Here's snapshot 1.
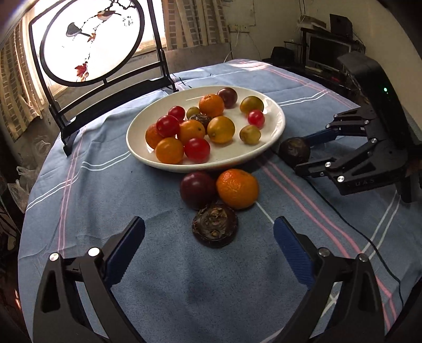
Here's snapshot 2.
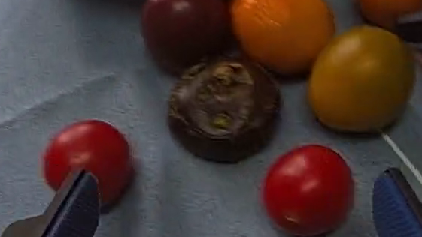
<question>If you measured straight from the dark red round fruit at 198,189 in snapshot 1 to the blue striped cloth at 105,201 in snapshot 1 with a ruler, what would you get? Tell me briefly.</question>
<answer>Around 0.136 meters.</answer>
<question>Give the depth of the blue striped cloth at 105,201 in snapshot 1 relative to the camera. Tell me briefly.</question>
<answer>Somewhere near 0.186 meters.</answer>
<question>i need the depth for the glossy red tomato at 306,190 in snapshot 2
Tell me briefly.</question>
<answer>Somewhere near 0.134 meters.</answer>
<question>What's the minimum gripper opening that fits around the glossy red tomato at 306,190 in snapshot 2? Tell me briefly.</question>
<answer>Looks like 0.030 meters.</answer>
